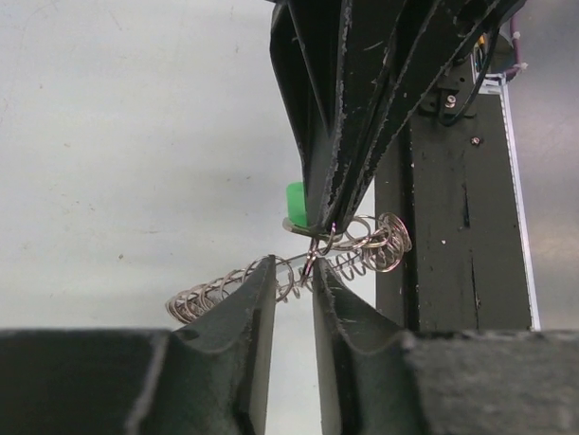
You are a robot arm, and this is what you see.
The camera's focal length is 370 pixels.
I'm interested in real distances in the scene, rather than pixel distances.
range point [510, 64] to point [445, 318]: 335 mm.
point [235, 180] distance from viewpoint: 386 mm.
point [510, 64] or point [27, 285] farther away: Point [510, 64].
front-most of point [88, 58], point [445, 318]: Point [445, 318].
point [226, 108] camera distance: 411 mm.
measured depth of point [281, 375]: 332 mm.
